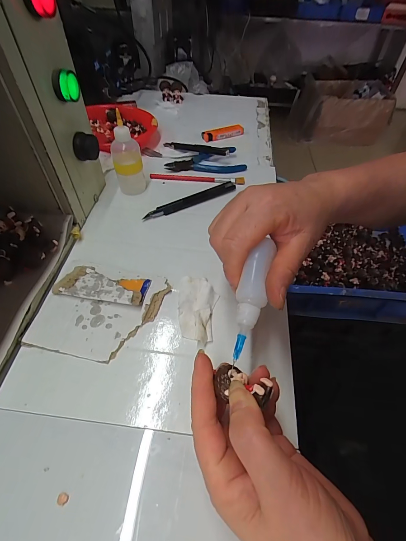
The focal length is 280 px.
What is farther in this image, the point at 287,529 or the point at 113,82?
the point at 113,82

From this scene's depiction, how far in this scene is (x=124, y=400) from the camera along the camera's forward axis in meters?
0.239

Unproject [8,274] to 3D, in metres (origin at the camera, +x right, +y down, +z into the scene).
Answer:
(-0.197, 0.004, 0.287)

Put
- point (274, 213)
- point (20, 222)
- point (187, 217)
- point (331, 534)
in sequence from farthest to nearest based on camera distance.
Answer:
point (187, 217), point (20, 222), point (274, 213), point (331, 534)

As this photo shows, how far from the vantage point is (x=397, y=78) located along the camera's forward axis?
182.6 cm

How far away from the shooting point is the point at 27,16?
0.767 feet

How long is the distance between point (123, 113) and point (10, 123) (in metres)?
0.332

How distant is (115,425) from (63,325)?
0.108 m

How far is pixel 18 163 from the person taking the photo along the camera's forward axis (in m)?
0.295

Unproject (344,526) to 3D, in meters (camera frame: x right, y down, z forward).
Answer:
(0.072, 0.130, 0.144)

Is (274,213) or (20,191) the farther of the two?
(20,191)

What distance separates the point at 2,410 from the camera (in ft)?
0.761

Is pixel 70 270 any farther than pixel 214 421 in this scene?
Yes

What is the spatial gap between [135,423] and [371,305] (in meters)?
0.688

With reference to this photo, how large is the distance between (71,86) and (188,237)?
19.8cm

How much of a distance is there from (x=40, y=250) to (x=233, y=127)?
1.323 feet

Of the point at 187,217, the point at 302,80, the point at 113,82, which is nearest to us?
the point at 187,217

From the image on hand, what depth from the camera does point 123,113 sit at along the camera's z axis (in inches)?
21.47

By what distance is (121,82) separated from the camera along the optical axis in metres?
0.627

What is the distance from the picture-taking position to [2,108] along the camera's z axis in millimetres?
250

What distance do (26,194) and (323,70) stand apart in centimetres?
230.0

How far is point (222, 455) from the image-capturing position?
6.82 inches

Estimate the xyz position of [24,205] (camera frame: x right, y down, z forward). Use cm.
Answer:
(-20.9, -7.6, 33.3)
